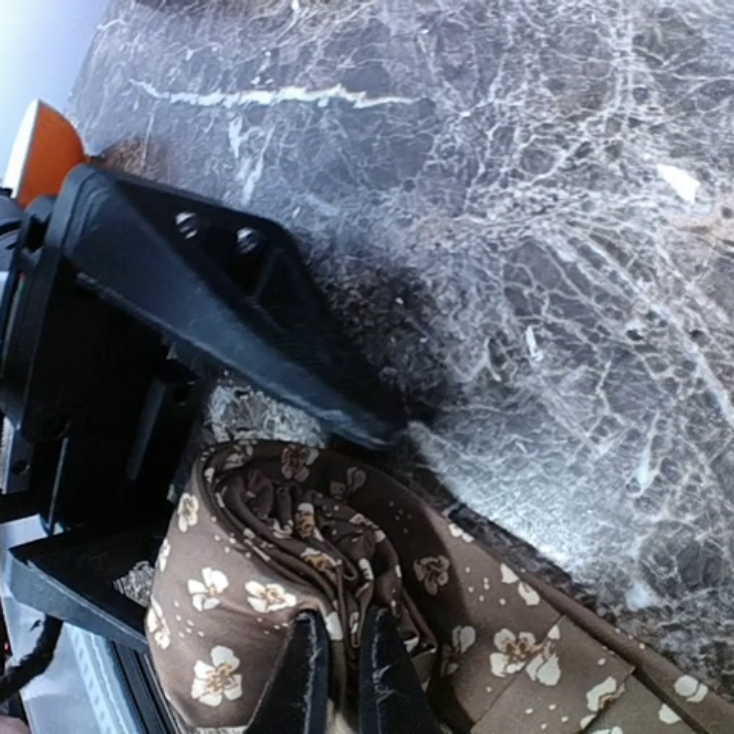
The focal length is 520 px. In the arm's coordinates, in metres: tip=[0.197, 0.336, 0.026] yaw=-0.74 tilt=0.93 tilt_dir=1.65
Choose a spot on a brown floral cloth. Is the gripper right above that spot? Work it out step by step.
Brown floral cloth: pixel (285, 528)
Where the gripper would land: (405, 609)
Gap right in the image ≈ -0.007 m
Gap up in the image ≈ 0.022 m
Image right, in the arm's axes = (cos(yaw), sin(yaw)) = (cos(-0.74), sin(-0.74)) = (0.738, -0.674)
Image up, in the arm's axes = (-sin(yaw), cos(yaw)) = (0.674, 0.738)
Move = gap right * image right + gap up * image up = -0.007 * (0.738, -0.674) + 0.022 * (0.674, 0.738) = (0.010, 0.021) m
Target = tip + move = (0.197, 0.336) + (0.010, 0.021) = (0.207, 0.357) m
Distance to move = sqrt(0.010^2 + 0.021^2) = 0.023 m
Lined up (within 0.02 m)? 0.023 >= 0.02, so no
